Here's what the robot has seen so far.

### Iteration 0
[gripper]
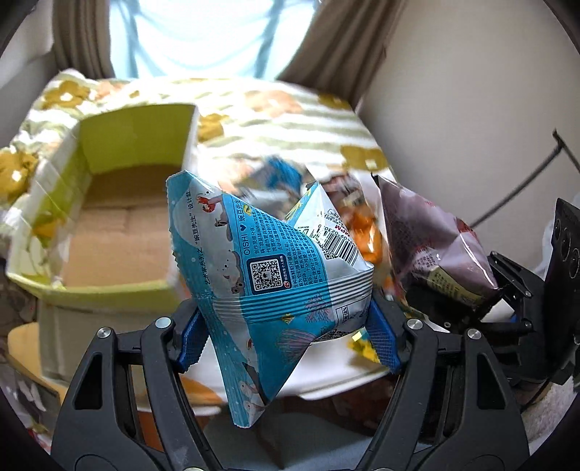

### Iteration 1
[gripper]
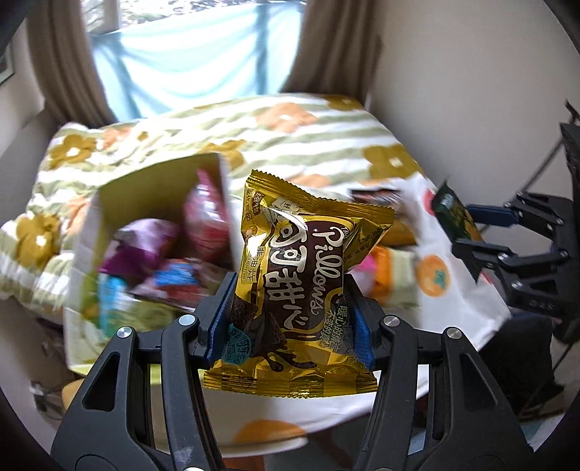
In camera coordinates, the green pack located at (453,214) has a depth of 5.9 inches.
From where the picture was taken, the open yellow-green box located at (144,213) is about 14.0 inches away.
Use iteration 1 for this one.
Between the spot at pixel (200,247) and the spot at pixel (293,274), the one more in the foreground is the spot at pixel (293,274).
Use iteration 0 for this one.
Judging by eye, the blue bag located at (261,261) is 3.3 inches from the camera.
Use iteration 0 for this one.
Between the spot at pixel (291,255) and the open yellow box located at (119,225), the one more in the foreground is the spot at pixel (291,255).
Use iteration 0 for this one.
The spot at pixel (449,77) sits 24.7 inches from the camera.
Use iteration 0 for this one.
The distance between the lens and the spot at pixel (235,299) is 3.2 inches.
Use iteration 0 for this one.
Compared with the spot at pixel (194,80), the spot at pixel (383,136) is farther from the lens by 7.3 inches.
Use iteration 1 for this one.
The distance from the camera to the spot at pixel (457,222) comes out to 5.9 inches.
